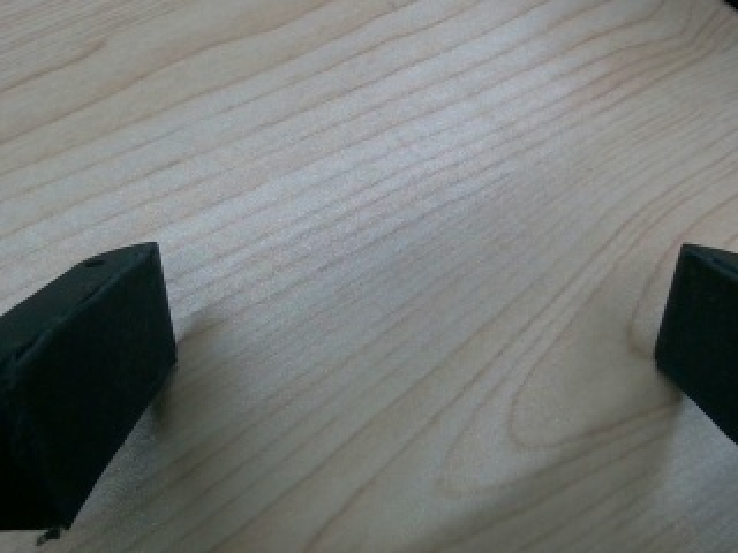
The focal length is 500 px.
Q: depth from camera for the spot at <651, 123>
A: The picture puts the spot at <651, 123> at a depth of 11.5 centimeters.
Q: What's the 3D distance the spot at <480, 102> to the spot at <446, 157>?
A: Taking depth into account, the spot at <480, 102> and the spot at <446, 157> are 1.8 centimeters apart.
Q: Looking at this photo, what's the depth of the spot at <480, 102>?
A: The spot at <480, 102> is at a depth of 11.7 centimeters.
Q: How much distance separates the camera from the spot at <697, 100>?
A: Measured from the camera, the spot at <697, 100> is 11.8 centimeters away.
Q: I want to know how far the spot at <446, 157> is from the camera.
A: The spot at <446, 157> is at a depth of 11.1 centimeters.
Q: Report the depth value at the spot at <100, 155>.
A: The spot at <100, 155> has a depth from the camera of 11.1 centimeters.
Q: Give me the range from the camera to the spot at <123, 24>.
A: The distance between the camera and the spot at <123, 24> comes out to 12.6 centimeters.
